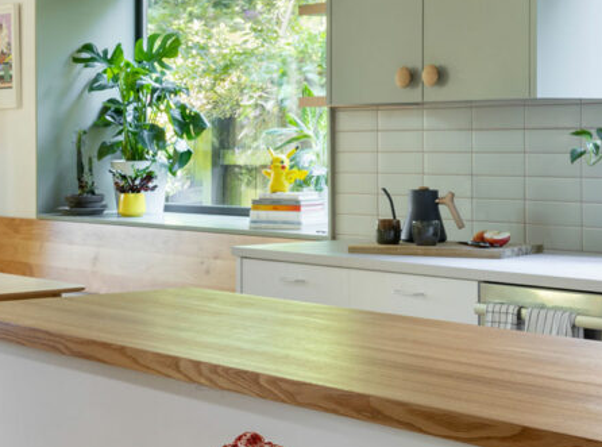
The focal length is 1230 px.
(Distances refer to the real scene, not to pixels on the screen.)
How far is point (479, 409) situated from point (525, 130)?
2937mm

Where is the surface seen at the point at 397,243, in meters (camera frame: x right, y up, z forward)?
(0.34, -0.07, 4.33)

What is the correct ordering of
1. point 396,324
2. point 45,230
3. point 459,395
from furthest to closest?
1. point 45,230
2. point 396,324
3. point 459,395

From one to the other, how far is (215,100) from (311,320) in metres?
4.15

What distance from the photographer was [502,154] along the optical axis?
4384 millimetres

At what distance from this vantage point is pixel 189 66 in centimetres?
646

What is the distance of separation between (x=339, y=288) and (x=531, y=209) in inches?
28.7

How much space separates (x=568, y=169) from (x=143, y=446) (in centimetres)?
252

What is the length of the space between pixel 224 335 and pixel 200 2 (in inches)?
179

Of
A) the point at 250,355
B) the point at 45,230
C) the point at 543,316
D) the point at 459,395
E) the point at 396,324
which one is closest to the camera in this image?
the point at 459,395

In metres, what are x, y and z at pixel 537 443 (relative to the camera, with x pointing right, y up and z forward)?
(0.26, -0.24, 1.36)

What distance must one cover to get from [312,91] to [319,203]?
2.22 feet

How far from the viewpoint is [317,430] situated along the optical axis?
65.8 inches

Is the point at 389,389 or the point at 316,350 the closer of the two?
the point at 389,389

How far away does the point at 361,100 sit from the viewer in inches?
175

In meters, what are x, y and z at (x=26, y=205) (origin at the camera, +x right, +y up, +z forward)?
(-1.50, 0.09, 6.62)

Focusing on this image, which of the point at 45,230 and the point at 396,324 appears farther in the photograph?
the point at 45,230

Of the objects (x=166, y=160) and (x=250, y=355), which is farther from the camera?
(x=166, y=160)

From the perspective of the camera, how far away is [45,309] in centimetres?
247

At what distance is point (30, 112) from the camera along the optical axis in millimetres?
6568

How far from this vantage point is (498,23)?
12.9 ft

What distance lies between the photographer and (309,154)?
18.9ft

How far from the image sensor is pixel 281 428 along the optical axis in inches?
68.0
